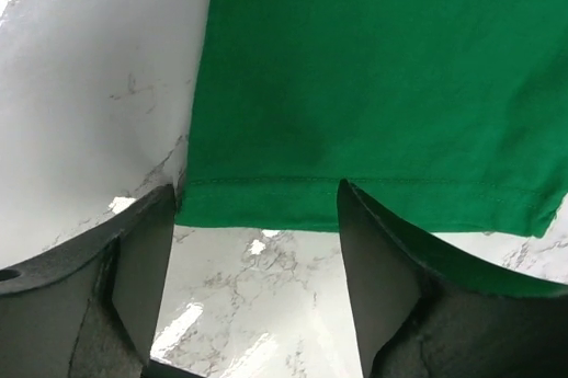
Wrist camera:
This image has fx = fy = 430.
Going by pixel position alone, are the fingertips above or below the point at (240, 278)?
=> Above.
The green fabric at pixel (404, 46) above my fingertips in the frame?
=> Yes.
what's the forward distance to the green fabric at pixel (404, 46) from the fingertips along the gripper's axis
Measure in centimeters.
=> 3.6 cm.
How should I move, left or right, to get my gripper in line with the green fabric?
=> Right.
